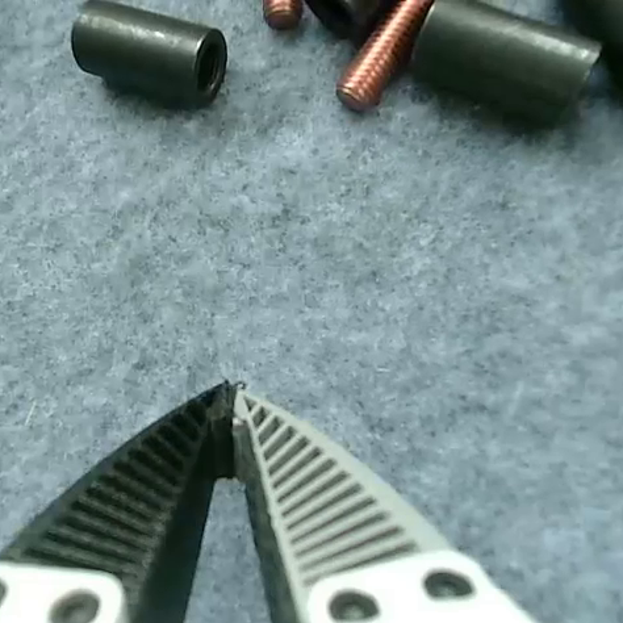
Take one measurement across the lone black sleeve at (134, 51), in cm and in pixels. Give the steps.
Real span ≈ 3.8 cm
Endpoints: (71, 35), (223, 75)
Apparent span = √((223 - 71)² + (75 - 35)²) = 157 px
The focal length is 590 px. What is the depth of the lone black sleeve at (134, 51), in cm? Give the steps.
Depth = focal length · real span / apparent span = 590 · 3.8 / 157 = 14.3 cm
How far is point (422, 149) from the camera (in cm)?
14.0
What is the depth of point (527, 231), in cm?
13.4
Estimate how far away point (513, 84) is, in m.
0.125
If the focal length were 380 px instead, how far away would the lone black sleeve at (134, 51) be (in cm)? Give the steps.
Depth = focal length · real span / apparent span = 380 · 3.8 / 157 = 9.2 cm
